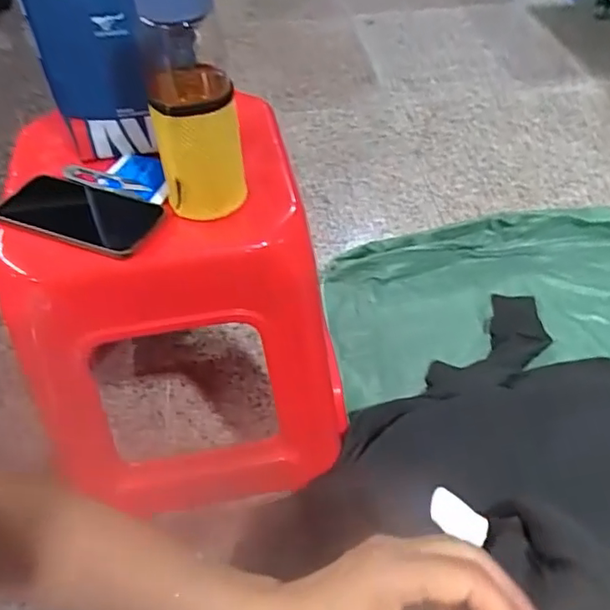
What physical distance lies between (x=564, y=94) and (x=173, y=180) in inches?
55.09

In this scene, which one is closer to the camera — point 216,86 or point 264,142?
point 216,86

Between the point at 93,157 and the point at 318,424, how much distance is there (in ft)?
1.308

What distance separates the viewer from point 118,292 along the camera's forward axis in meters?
0.549

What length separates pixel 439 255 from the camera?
3.784 ft

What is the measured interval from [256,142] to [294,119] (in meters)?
0.956

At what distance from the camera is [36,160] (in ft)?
2.045

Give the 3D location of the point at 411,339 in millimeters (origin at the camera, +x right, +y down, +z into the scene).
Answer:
(192, 62, 1063)

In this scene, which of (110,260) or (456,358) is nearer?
(110,260)

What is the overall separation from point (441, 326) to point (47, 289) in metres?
0.729

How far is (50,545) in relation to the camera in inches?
13.60

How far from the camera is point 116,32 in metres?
0.518

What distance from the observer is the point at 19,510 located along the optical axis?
352mm

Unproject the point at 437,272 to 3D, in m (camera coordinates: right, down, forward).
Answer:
(0.260, -0.063, 1.158)

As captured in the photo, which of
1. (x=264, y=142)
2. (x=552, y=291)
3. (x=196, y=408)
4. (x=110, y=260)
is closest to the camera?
(x=110, y=260)

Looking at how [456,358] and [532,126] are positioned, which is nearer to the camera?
[456,358]

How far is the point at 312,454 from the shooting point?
759 millimetres

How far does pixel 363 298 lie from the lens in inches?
44.11

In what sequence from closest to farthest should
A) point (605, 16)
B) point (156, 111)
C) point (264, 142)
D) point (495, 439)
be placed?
point (156, 111)
point (264, 142)
point (495, 439)
point (605, 16)

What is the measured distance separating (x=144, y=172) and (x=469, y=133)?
1.032 metres

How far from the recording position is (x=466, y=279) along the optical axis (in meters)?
1.159

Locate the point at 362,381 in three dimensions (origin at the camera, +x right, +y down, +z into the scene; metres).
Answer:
(0.097, 0.129, 0.998)

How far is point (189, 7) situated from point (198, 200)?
0.546ft
